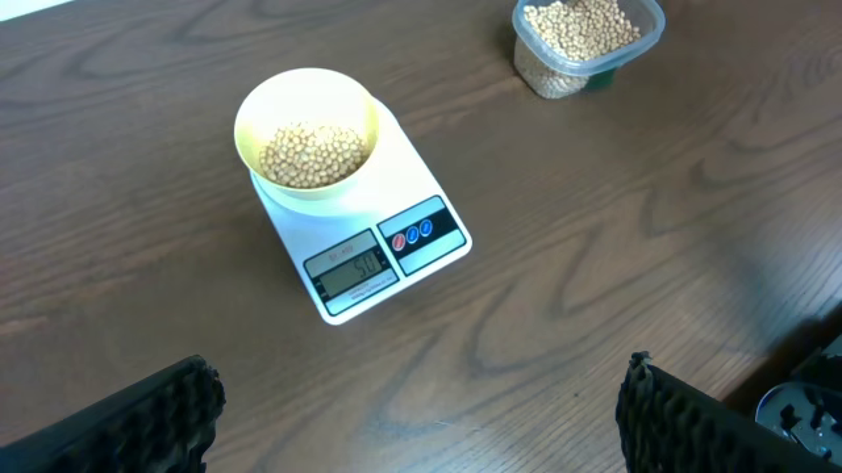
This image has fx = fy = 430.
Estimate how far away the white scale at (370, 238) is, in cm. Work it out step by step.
Actual span ≈ 14.9 cm
Edge pixels: (290, 253), (430, 173)
Apparent span = √((430 − 290)² + (253 − 173)²) = 161 px
Depth = focal length × actual span / apparent span = 430 × 14.9 / 161 = 39.8 cm
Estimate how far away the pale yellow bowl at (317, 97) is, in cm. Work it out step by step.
Actual span ≈ 11.6 cm
Edge pixels: (234, 134), (376, 134)
Apparent span = 376 − 234 = 142 px
Depth = focal length × actual span / apparent span = 430 × 11.6 / 142 = 35.1 cm
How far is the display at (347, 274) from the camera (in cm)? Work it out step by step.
Actual span ≈ 5.2 cm
Edge pixels: (323, 287), (377, 259)
Apparent span = √((377 − 323)² + (287 − 259)²) = 61 px
Depth = focal length × actual span / apparent span = 430 × 5.2 / 61 = 36.7 cm
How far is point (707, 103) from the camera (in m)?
0.511
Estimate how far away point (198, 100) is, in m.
0.442
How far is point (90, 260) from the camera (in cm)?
36.9
